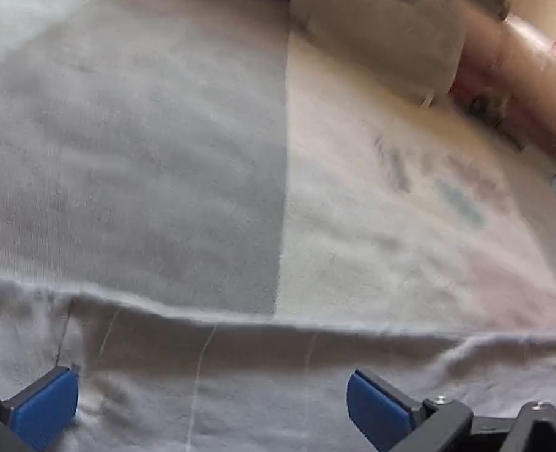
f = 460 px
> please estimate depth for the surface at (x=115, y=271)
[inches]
7.9
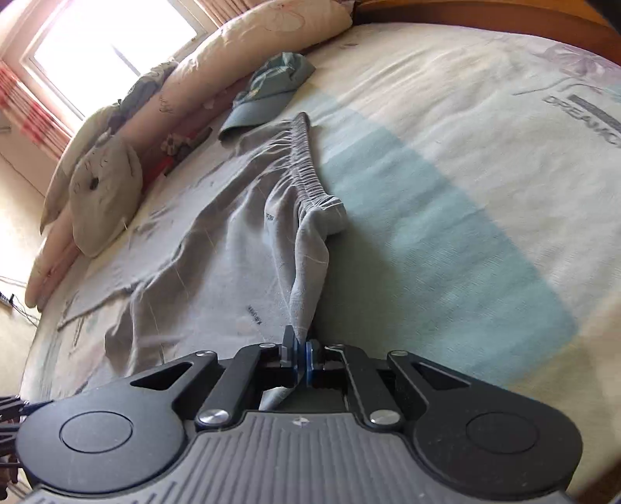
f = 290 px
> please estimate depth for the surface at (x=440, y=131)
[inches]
7.6
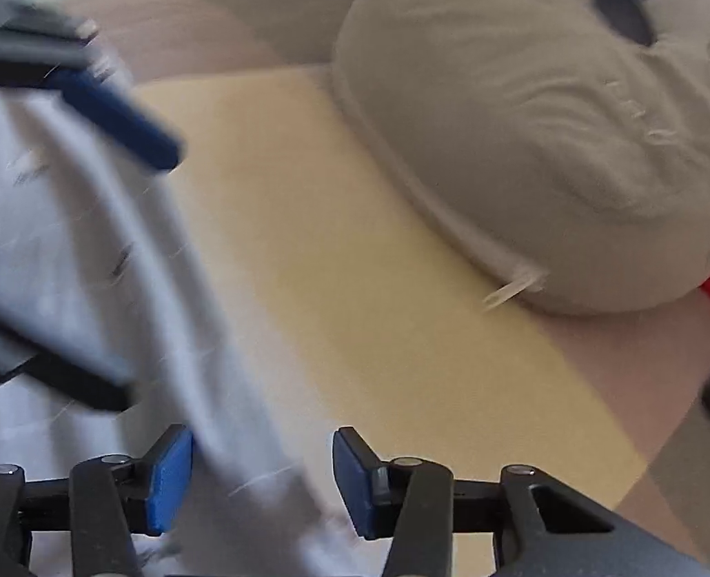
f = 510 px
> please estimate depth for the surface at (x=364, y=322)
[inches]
9.0
